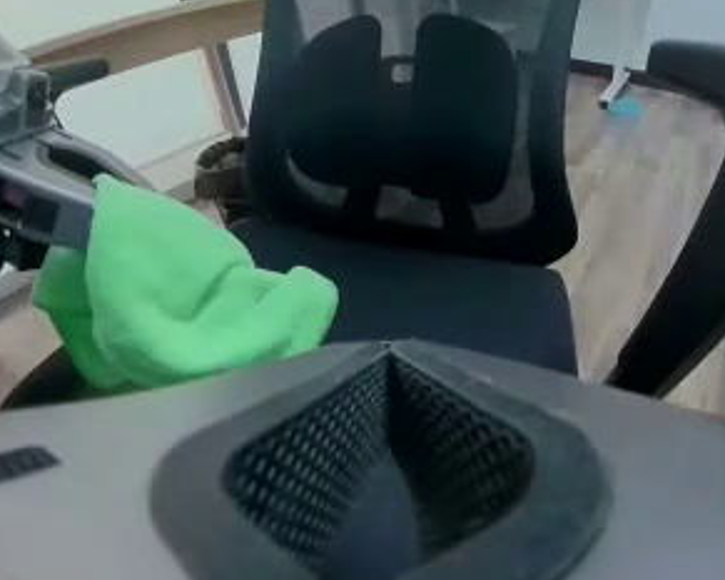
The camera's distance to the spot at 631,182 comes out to 114.6 centimetres.
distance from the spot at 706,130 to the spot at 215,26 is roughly 213.2 centimetres
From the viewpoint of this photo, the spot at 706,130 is 130.4 centimetres away.
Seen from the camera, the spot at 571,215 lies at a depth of 40.2 centimetres.
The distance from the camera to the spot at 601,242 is 99.1 centimetres.
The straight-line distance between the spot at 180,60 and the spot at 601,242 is 180.4 centimetres.
